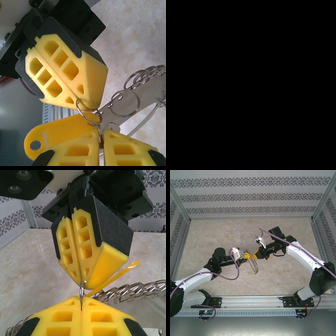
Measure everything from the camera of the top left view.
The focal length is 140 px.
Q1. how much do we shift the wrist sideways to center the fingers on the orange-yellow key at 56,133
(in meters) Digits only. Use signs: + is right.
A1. -0.029

